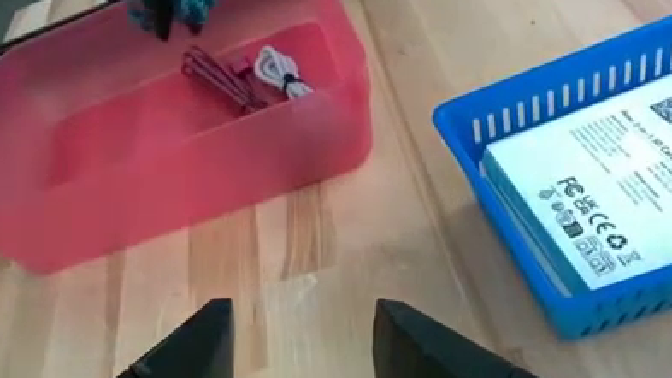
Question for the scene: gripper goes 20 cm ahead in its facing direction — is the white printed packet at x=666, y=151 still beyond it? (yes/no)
no
